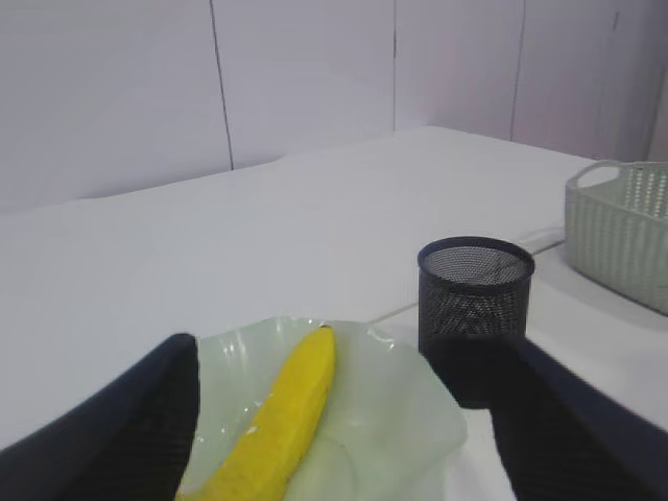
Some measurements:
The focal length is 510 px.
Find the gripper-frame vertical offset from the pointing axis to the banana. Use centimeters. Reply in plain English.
Go 15.9 cm down.
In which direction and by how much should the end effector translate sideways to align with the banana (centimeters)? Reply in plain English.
Around 4.8 cm left.
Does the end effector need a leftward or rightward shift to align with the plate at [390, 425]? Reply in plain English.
The plate? right.
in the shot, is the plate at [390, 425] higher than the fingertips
No.
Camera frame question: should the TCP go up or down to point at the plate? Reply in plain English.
Shift down.
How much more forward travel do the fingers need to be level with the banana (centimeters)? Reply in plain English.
Close to 12.4 cm.
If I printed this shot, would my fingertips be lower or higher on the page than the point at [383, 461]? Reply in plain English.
In the shot, the fingertips appear higher than the point at [383, 461].
